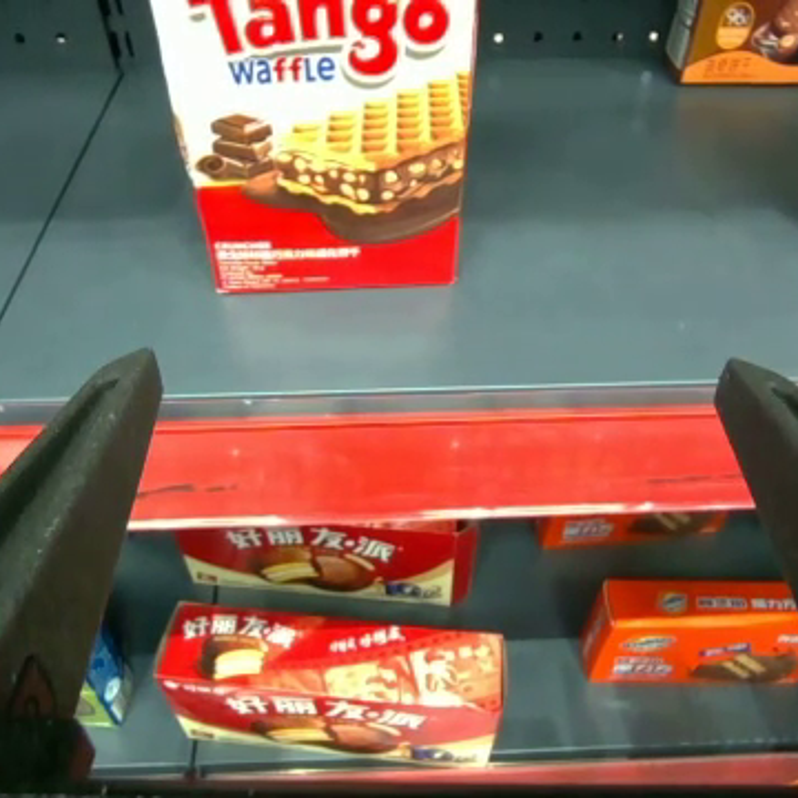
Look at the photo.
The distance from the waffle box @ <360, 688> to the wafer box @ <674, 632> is 9.2 in.
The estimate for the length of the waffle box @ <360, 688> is 8.8 in.
